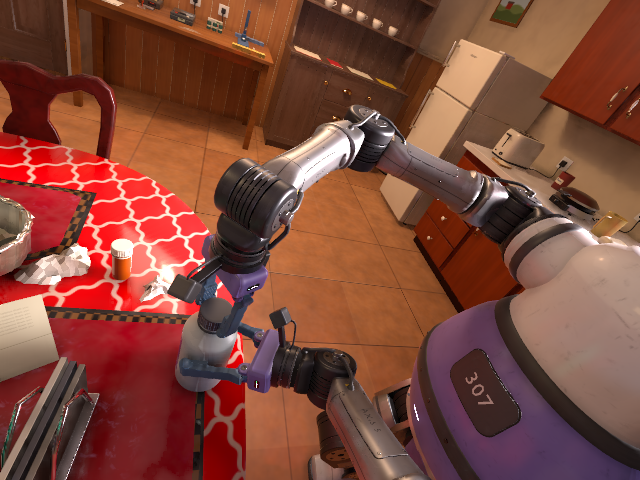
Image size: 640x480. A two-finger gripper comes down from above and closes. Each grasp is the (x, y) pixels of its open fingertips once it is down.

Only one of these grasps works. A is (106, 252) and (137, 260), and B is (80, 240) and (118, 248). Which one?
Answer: A

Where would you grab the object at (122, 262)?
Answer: [[104, 256], [138, 256]]

